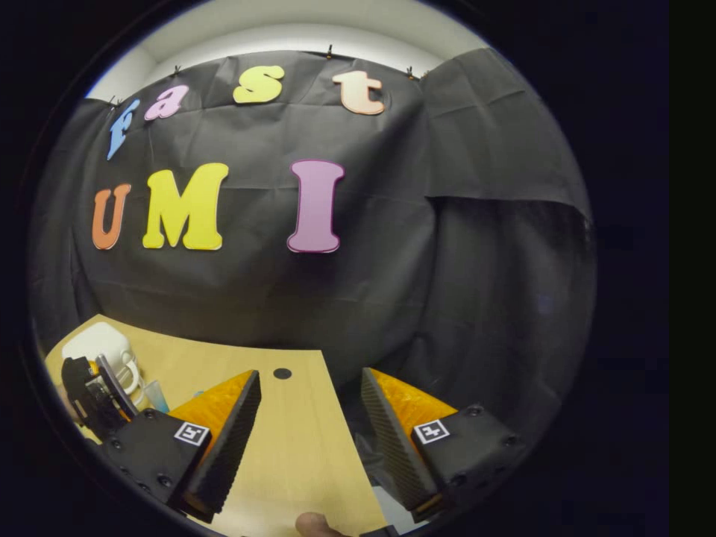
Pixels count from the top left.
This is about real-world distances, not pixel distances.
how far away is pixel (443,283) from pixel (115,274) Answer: Straight line: 114.2 cm.
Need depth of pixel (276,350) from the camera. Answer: 74.6 cm or so.
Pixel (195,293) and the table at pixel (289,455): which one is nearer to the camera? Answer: The table at pixel (289,455) is closer to the camera.
